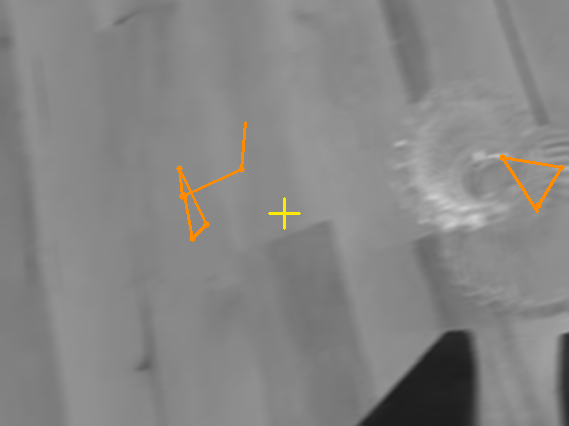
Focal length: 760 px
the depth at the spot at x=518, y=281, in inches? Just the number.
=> 10.1
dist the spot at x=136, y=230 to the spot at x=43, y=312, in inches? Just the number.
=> 2.2
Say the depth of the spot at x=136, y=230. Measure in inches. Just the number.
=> 13.4
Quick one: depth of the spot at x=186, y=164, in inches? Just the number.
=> 13.2
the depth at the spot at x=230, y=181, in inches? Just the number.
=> 12.7
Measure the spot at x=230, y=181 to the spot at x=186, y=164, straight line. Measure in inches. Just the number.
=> 0.9
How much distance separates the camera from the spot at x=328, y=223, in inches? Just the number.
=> 11.7
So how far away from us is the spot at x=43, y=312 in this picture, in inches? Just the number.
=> 14.0
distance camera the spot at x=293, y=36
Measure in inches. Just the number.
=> 12.7
